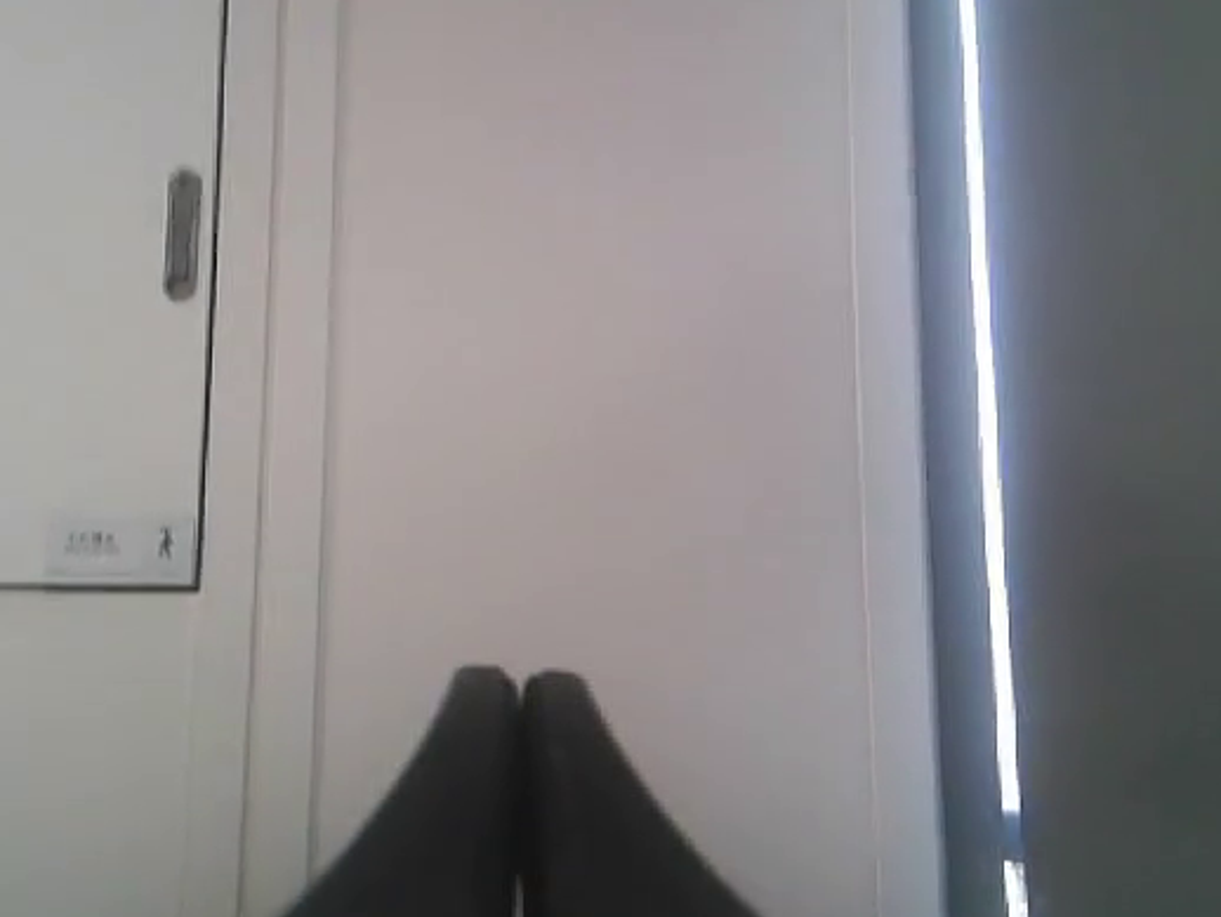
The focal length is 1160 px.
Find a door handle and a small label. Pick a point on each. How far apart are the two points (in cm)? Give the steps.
Door handle: pixel (182, 236), depth: about 100.3 cm
Small label: pixel (114, 545), depth: about 98.4 cm
Gap in the image plane: about 26.9 cm
Depth gap = 100.3 - 98.4 = 1.9 cm
Distance = sqrt(gap in the image plane^2 + depth gap^2) = sqrt(26.9^2 + 1.9^2) = 27.0 cm
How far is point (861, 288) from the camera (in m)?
1.073
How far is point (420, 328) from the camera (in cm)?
103.8
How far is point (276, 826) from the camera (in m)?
1.001
